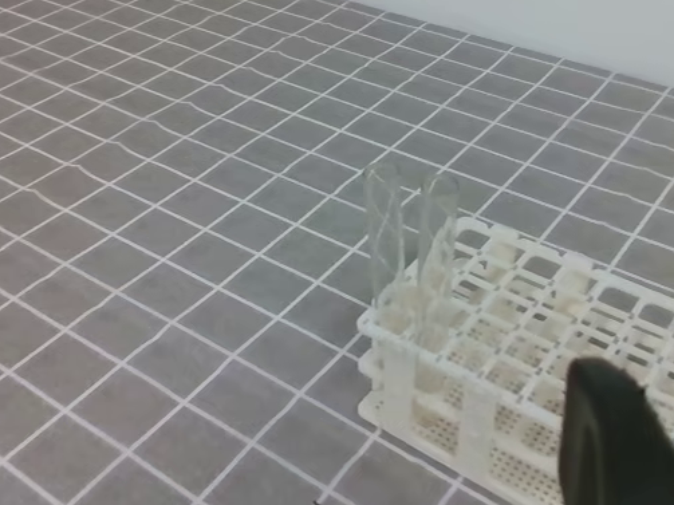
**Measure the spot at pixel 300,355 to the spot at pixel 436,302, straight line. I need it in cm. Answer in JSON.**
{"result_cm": 9.9}

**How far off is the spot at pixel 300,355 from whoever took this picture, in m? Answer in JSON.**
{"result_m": 0.450}

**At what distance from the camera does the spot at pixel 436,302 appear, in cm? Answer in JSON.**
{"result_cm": 38.6}

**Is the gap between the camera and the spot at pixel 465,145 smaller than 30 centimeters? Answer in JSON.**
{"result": false}

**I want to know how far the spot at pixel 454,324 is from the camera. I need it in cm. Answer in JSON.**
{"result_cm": 37.6}

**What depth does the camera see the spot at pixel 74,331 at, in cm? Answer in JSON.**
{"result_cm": 46.7}

